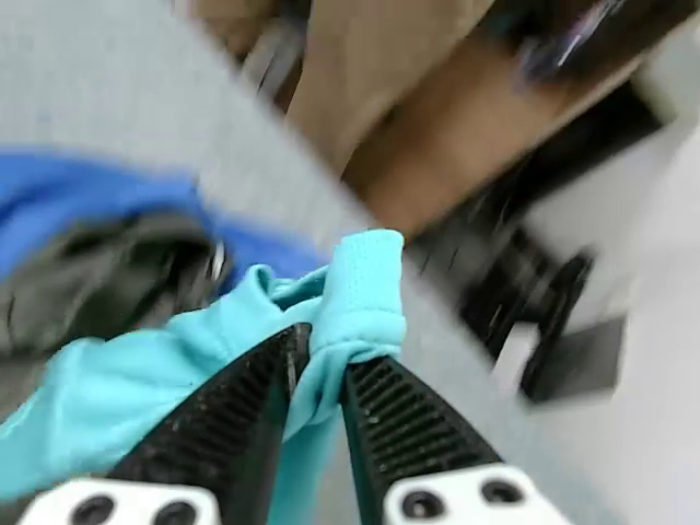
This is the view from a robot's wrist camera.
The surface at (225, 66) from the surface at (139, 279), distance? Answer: 0.318 m.
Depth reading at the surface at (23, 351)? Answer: 0.291 m.
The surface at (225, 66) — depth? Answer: 0.570 m.
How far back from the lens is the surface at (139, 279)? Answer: 0.354 m.
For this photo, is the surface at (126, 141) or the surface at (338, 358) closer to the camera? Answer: The surface at (338, 358).
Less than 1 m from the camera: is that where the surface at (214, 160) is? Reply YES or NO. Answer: YES.
